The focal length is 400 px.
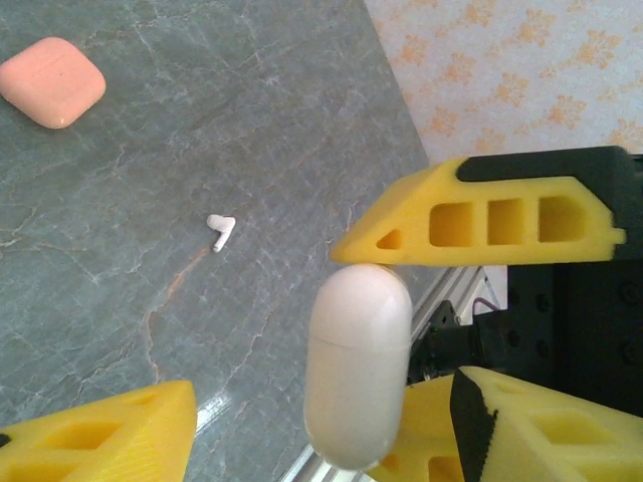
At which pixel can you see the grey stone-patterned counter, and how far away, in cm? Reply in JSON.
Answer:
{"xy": [301, 121], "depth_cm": 46.2}

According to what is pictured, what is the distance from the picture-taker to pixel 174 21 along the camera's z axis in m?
0.355

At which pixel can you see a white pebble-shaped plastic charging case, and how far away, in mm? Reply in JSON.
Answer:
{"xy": [356, 372], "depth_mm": 84}

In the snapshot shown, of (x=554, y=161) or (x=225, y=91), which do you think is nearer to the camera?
(x=554, y=161)

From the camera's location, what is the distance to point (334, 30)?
581 mm

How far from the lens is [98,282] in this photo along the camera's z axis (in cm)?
25.2

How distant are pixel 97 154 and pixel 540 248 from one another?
281 millimetres

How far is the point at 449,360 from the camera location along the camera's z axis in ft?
1.663

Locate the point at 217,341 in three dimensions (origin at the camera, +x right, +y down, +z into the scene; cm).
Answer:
(-7.7, 7.7, 30.5)

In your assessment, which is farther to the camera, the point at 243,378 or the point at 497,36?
the point at 497,36

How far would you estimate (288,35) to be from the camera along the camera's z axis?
0.489 m

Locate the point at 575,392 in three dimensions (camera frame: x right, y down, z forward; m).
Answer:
(0.081, 0.047, 0.123)

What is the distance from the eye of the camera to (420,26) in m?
0.707

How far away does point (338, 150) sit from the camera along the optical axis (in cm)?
50.6

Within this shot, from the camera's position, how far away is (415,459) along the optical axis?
0.315 ft

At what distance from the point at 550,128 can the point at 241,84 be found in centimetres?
53.1

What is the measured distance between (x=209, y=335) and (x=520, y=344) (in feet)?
0.734

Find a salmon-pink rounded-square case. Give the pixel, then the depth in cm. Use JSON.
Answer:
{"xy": [52, 80], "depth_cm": 24.3}

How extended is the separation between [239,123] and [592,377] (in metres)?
0.348

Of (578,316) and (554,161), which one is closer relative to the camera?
(554,161)
